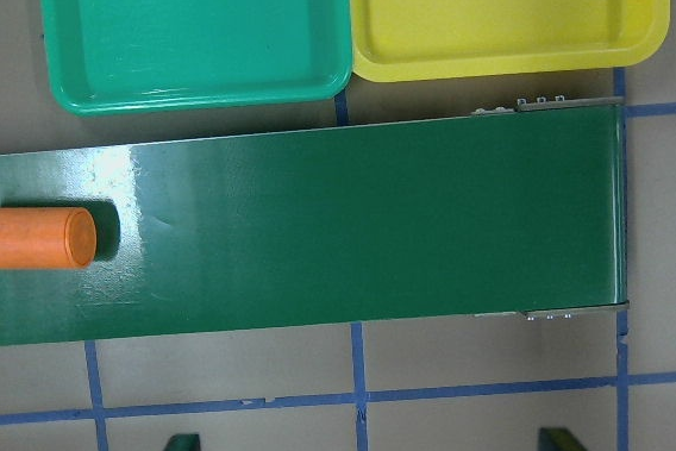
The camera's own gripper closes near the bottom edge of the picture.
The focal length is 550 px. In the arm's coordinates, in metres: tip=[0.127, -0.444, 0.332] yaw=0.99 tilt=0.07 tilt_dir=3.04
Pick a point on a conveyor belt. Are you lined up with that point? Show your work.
Conveyor belt: at (357, 232)
Spot straight below the gripper: (352, 300)
Gap right in the picture ≈ 0.005 m
Gap up in the picture ≈ 0.052 m
Picture right, in the arm's axes = (cos(yaw), sin(yaw)) = (cos(0.99), sin(0.99)) = (0.549, 0.836)
Picture up, in the arm's axes = (-sin(yaw), cos(yaw)) = (-0.836, 0.549)
Move = gap right × picture right + gap up × picture up = 0.005 × (0.549, 0.836) + 0.052 × (-0.836, 0.549) = (-0.041, 0.033) m
New position = tip + move = (0.127, -0.444) + (-0.041, 0.033) = (0.086, -0.411) m
Length of the move = √((-0.041)² + 0.033²) = 0.053 m
Lined up (within 0.02 m)? 0.053 ≥ 0.02, so no
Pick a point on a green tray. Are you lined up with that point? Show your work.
Green tray: at (192, 31)
Spot straight below the gripper: (352, 300)
Gap right in the picture ≈ -0.131 m
Gap up in the picture ≈ 0.224 m
Picture right, in the arm's axes = (cos(yaw), sin(yaw)) = (cos(0.99), sin(0.99)) = (0.549, 0.836)
Picture up, in the arm's axes = (-sin(yaw), cos(yaw)) = (-0.836, 0.549)
Move = gap right × picture right + gap up × picture up = -0.131 × (0.549, 0.836) + 0.224 × (-0.836, 0.549) = (-0.259, 0.013) m
New position = tip + move = (0.127, -0.444) + (-0.259, 0.013) = (-0.132, -0.431) m
Length of the move = √((-0.259)² + 0.013²) = 0.259 m
Lined up (within 0.02 m)? 0.259 ≥ 0.02, so no
